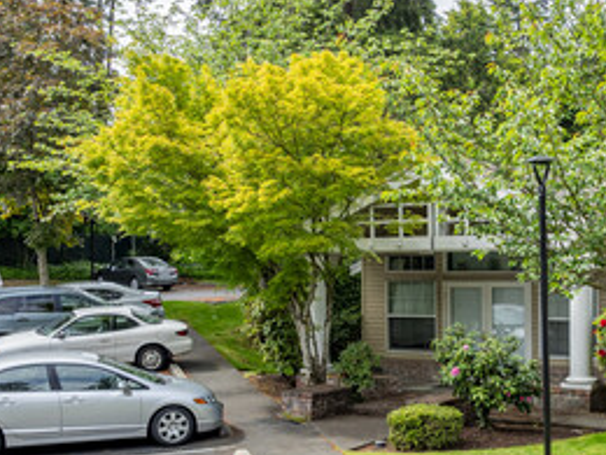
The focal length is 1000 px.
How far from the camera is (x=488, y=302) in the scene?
20.2m

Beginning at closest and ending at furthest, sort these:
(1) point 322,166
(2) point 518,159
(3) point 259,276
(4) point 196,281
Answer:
1. (2) point 518,159
2. (1) point 322,166
3. (3) point 259,276
4. (4) point 196,281

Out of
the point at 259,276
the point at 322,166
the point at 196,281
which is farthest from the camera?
the point at 196,281

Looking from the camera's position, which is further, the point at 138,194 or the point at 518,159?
the point at 138,194

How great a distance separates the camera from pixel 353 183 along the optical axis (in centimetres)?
1662

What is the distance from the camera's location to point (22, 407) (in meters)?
15.3

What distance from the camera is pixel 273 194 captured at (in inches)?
639

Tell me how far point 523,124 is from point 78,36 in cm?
2219

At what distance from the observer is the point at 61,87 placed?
28.4m

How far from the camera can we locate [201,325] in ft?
98.9

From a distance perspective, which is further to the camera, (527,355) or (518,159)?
(527,355)

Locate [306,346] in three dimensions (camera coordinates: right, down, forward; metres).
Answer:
(0.09, 2.23, 18.93)

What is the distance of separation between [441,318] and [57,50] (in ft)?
51.0

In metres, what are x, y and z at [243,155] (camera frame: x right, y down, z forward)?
(-0.95, -1.19, 16.74)

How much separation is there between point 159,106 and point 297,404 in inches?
229

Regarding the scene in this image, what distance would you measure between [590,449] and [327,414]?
5.48 m

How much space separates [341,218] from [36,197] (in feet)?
51.4

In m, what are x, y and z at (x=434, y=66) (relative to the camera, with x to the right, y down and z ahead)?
(3.61, -4.41, 27.19)

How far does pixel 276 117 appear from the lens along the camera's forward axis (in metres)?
16.4

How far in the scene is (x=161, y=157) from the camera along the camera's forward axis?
17887mm

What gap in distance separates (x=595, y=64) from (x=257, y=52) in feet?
42.2

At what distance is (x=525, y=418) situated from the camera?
16.4 metres

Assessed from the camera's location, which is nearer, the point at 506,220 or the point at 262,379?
the point at 506,220
